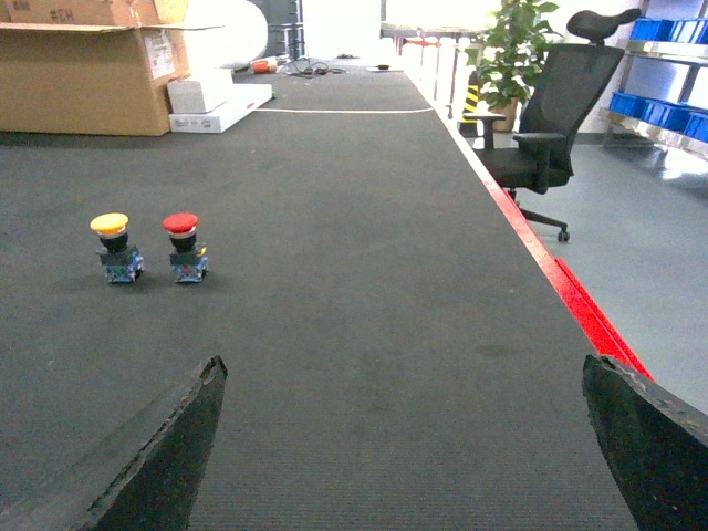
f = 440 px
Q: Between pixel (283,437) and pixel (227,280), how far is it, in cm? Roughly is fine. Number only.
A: 25
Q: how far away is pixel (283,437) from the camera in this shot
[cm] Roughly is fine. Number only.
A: 35
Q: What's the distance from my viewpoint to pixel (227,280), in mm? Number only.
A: 542
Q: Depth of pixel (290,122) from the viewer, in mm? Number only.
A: 1277
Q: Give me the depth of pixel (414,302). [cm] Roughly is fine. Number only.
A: 51
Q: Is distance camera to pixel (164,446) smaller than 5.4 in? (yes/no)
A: Yes.
